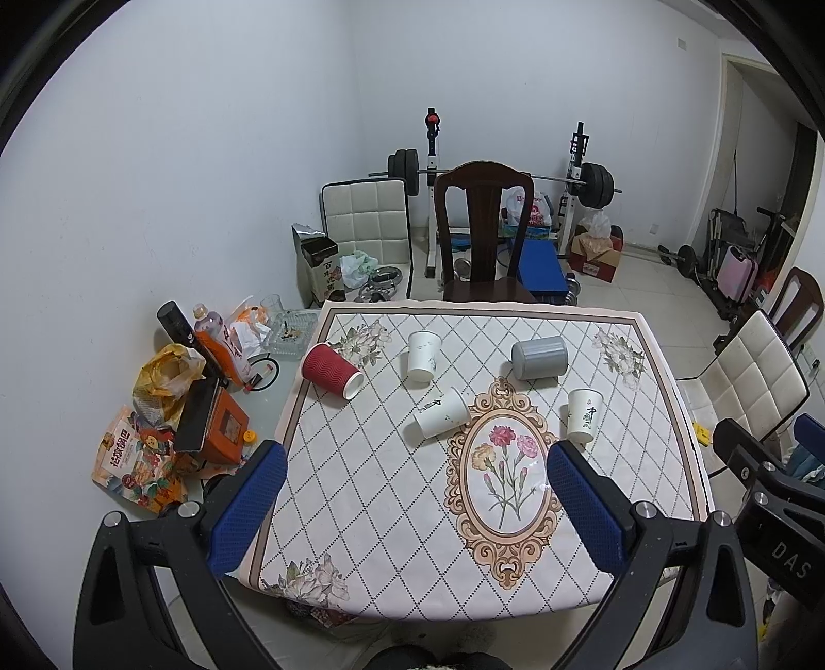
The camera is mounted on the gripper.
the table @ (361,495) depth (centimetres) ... 43.9
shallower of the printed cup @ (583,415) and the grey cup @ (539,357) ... printed cup
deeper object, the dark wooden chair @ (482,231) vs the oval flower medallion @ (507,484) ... dark wooden chair
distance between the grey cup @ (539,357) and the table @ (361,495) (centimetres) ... 37.5
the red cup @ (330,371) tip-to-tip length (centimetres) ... 11.6
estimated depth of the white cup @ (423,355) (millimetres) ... 562
